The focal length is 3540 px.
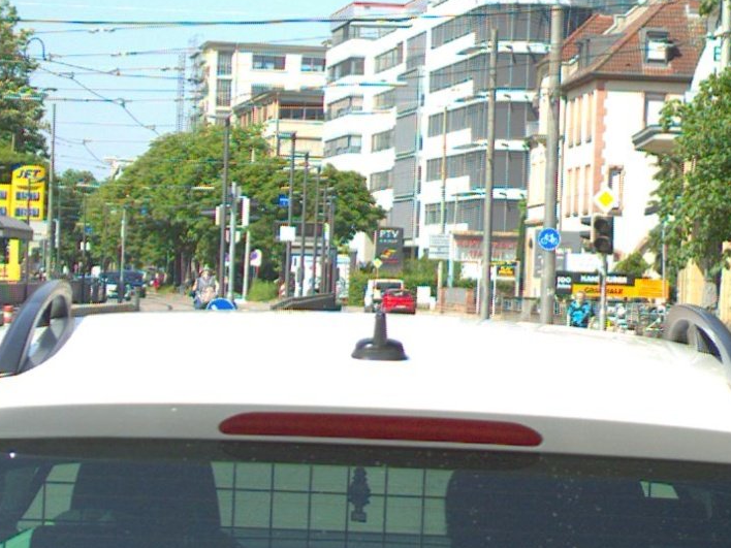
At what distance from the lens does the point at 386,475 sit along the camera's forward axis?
396 centimetres

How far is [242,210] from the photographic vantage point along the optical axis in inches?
2787

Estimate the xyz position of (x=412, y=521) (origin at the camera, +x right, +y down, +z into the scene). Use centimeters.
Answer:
(5, 27, 389)

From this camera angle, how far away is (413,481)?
12.9 ft

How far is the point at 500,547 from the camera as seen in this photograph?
3.83 m

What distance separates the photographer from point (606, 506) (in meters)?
3.83

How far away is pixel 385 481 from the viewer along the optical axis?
12.9 ft

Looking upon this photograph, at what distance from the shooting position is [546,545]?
3.85 meters

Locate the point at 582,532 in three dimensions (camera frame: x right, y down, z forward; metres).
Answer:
(0.24, 0.28, 3.83)

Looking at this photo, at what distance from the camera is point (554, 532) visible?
3829 mm

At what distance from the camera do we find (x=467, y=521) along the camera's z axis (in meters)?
3.89
